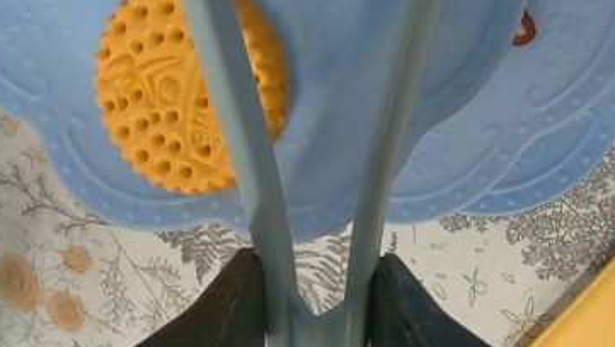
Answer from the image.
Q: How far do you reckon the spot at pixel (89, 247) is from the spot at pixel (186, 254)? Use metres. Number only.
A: 0.069
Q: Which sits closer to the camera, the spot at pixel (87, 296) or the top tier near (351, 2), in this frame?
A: top tier near (351, 2)
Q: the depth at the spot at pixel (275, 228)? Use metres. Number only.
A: 0.132
